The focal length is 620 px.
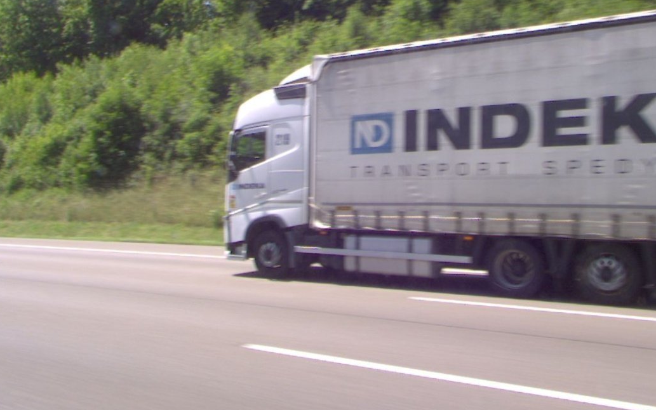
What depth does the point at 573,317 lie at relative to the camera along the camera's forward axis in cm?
790

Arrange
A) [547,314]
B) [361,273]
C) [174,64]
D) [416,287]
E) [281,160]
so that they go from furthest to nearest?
[174,64] > [361,273] > [281,160] > [416,287] > [547,314]

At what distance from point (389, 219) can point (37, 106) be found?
41.3 m

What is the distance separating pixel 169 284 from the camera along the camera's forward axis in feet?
38.1

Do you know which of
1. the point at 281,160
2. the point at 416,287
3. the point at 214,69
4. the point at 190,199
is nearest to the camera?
the point at 416,287

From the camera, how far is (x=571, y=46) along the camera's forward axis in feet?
29.1

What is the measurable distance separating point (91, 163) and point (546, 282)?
2982 cm

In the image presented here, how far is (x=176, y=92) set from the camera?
35714 millimetres

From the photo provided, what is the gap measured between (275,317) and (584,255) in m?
4.61

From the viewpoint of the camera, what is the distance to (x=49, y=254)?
1832 cm

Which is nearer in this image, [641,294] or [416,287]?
[641,294]

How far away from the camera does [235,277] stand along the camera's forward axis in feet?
40.9

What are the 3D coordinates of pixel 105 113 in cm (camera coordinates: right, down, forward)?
(-1203, -481, 3478)

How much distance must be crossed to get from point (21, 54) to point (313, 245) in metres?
60.1

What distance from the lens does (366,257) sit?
11047 millimetres

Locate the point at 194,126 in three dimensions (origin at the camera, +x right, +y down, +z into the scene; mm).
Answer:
(-6760, -3831, 32228)

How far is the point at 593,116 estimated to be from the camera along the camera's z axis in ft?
28.4

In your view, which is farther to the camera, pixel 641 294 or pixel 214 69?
pixel 214 69

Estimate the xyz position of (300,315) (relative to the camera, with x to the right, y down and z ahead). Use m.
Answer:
(-0.36, 1.40, 8.27)

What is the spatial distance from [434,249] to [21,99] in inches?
1734

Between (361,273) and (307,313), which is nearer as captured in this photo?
(307,313)

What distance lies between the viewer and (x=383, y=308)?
8736mm

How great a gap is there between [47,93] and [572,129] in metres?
43.6
